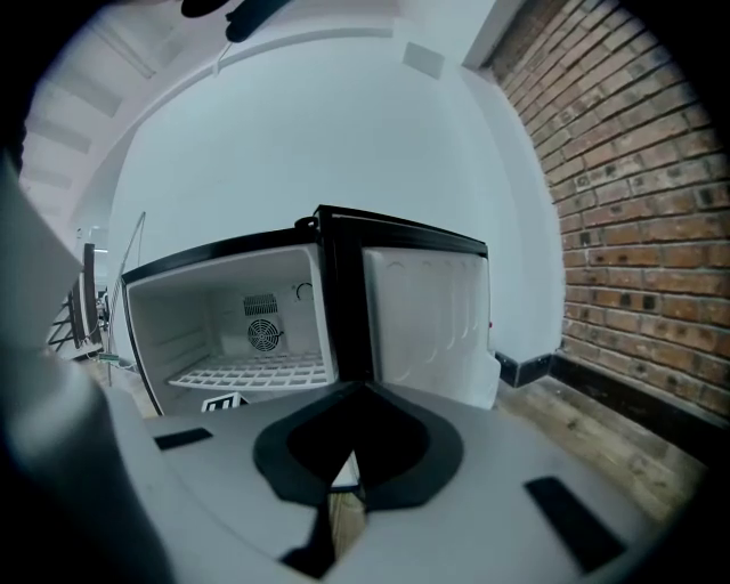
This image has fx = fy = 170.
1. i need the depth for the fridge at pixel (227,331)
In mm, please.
371 millimeters, roughly.
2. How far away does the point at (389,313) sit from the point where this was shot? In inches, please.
Depth: 6.7 inches.
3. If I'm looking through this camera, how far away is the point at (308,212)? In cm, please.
51.9 centimeters or so.
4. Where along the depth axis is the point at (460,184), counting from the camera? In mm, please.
Maybe 534 millimeters.
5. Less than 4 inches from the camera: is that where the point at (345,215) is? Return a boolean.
False
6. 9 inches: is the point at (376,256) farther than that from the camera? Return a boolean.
False
